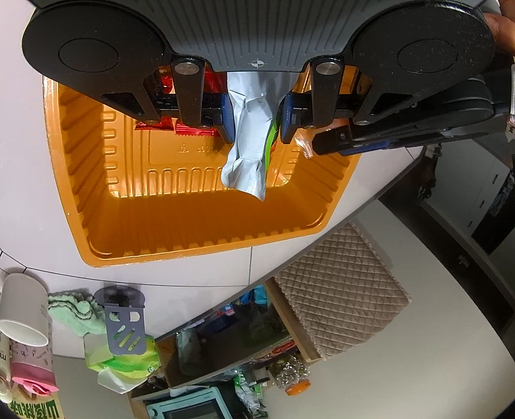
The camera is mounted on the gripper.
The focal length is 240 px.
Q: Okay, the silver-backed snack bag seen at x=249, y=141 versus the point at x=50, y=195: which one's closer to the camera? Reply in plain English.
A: The silver-backed snack bag seen at x=249, y=141 is closer to the camera.
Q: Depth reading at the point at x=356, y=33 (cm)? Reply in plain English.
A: About 4.3cm from the camera.
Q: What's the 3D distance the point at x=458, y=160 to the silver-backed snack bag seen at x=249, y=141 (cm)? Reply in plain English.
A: Approximately 254.2cm.
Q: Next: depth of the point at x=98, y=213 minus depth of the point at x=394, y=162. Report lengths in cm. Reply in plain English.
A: Just about -22.5cm.
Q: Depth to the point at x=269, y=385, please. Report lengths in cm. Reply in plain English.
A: Somewhere near 90.7cm.
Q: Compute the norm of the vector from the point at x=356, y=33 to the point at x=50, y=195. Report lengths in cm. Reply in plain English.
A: Roughly 27.5cm.
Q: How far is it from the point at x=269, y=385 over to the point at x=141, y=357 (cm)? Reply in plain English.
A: That's roughly 87.2cm.
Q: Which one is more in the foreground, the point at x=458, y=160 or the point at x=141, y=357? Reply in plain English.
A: The point at x=141, y=357 is the nearer one.
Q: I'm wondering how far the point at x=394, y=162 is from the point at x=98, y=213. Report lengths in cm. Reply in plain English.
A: Looks like 47.2cm.
